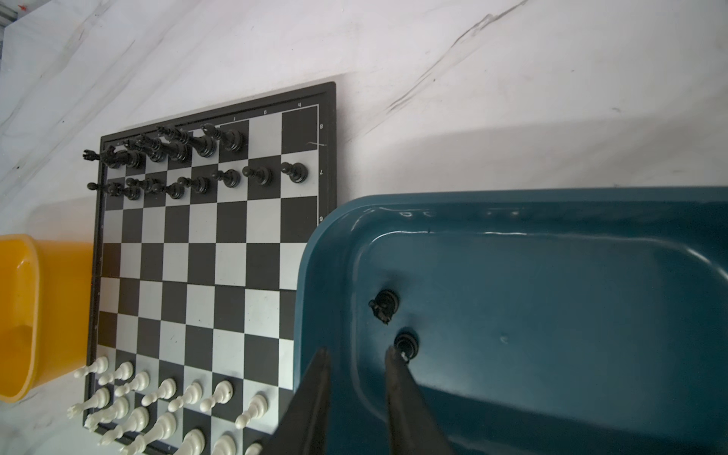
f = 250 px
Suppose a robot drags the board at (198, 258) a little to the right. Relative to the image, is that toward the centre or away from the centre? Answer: toward the centre
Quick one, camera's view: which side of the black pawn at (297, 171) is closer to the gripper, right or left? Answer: right
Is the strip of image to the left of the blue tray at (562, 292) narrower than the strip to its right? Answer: no
